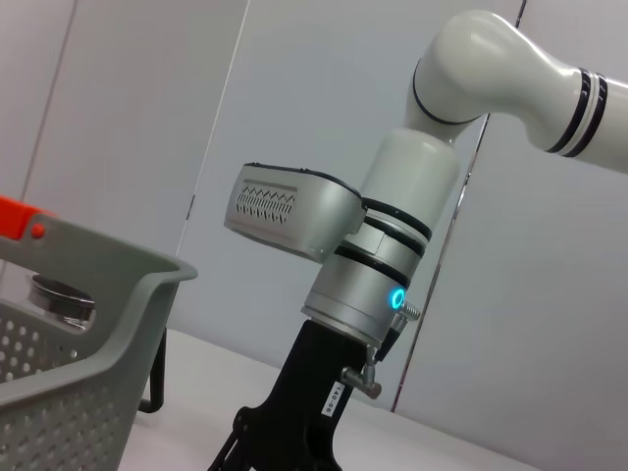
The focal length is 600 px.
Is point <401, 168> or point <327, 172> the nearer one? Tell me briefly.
Should be point <401, 168>.

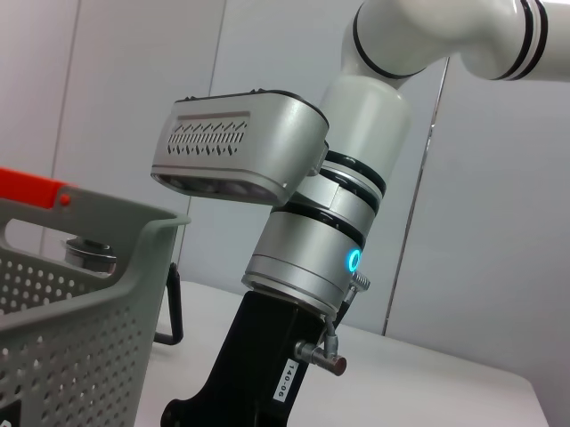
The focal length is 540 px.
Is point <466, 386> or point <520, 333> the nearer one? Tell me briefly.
Should be point <466, 386>.

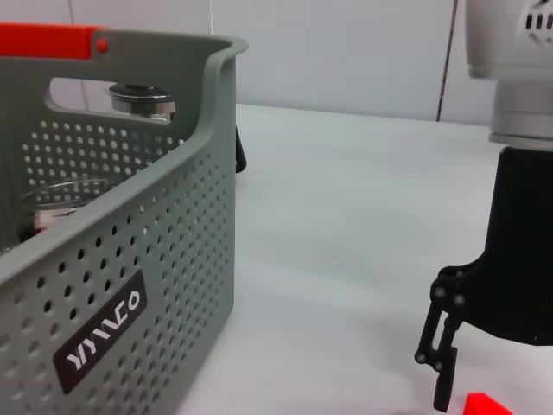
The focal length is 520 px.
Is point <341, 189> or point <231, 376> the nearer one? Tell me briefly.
Should be point <231, 376>.

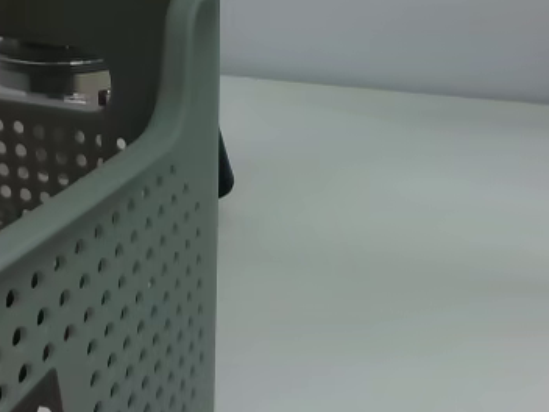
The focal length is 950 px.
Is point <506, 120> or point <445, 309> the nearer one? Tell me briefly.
Should be point <445, 309>.

